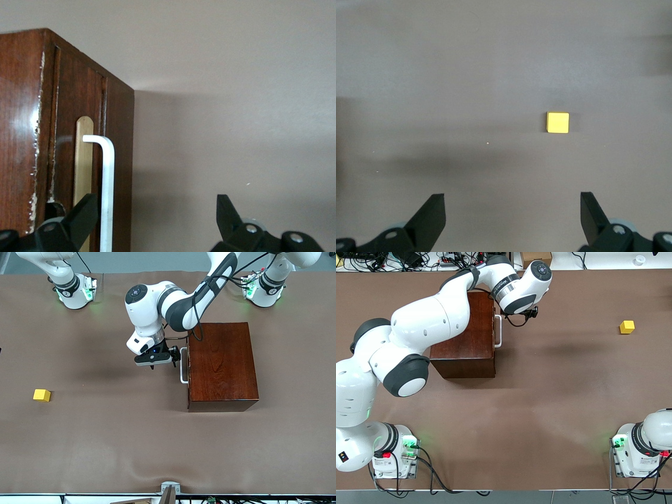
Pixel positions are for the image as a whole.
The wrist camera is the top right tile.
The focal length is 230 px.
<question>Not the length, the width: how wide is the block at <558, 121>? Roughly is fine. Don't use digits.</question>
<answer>Fifty-five millimetres</answer>
